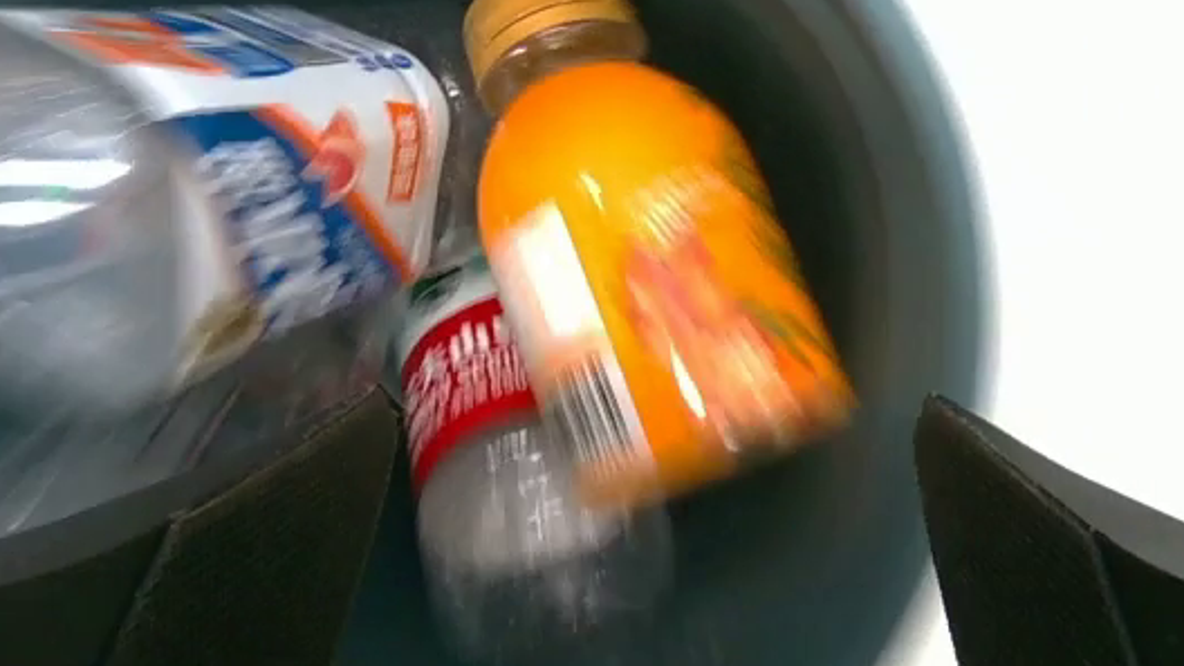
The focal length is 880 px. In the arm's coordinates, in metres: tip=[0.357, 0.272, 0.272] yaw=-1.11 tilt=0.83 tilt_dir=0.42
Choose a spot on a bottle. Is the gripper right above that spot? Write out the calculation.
Bottle: at (680, 357)
Spot straight below the gripper: (652, 393)
Error right in the picture ≈ 0.005 m
Error up in the picture ≈ 0.006 m
Picture right, in the arm's axes = (cos(yaw), sin(yaw)) = (cos(-1.11), sin(-1.11)) = (0.445, -0.896)
Picture up, in the arm's axes = (-sin(yaw), cos(yaw)) = (0.896, 0.445)
Move = error right × picture right + error up × picture up = 0.005 × (0.445, -0.896) + 0.006 × (0.896, 0.445) = (0.008, -0.002) m
New position = tip + move = (0.357, 0.272) + (0.008, -0.002) = (0.365, 0.270) m
Distance to move = √(0.008² + (-0.002)²) = 0.008 m
Lined up (within 0.02 m)? 0.008 < 0.02, so yes
